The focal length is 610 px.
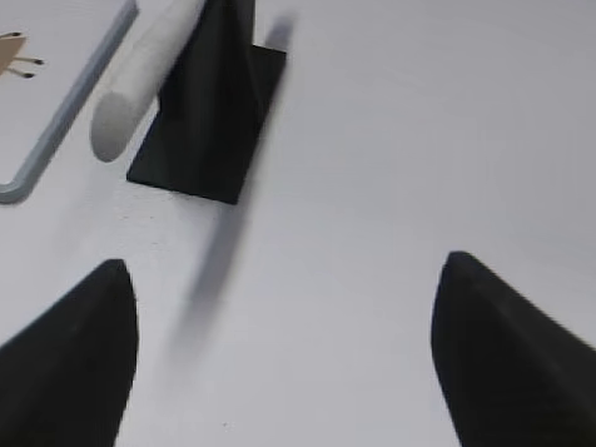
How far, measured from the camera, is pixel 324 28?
1.704ft

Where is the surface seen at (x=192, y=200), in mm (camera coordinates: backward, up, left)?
(-412, 15, 71)

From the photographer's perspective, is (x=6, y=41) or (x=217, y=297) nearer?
(x=217, y=297)

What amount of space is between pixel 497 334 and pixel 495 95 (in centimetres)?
43.7

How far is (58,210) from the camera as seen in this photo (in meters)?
0.398

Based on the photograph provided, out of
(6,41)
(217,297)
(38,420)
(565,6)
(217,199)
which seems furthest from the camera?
(565,6)

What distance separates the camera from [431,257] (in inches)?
15.94

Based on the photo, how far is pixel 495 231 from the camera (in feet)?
1.381

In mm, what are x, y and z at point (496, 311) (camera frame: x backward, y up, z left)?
(-95, -13, -30)

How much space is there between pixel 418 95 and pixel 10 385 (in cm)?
44.5

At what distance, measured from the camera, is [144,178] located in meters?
0.415

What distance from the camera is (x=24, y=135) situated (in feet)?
1.379

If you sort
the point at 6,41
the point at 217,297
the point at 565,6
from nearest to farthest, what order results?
1. the point at 217,297
2. the point at 6,41
3. the point at 565,6

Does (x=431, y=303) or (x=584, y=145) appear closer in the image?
(x=431, y=303)

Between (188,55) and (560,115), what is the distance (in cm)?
31.5

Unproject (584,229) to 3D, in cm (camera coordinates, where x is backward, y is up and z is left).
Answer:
(-42.8, -0.4, -19.7)

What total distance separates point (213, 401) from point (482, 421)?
0.262 meters

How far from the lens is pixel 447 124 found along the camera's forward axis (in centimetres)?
47.0

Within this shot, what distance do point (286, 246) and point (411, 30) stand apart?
0.247m

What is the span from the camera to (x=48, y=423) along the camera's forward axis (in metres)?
0.080

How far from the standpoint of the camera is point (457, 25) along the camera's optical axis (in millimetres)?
536

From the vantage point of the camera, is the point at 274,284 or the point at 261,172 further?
the point at 261,172

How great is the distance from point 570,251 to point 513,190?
55 mm
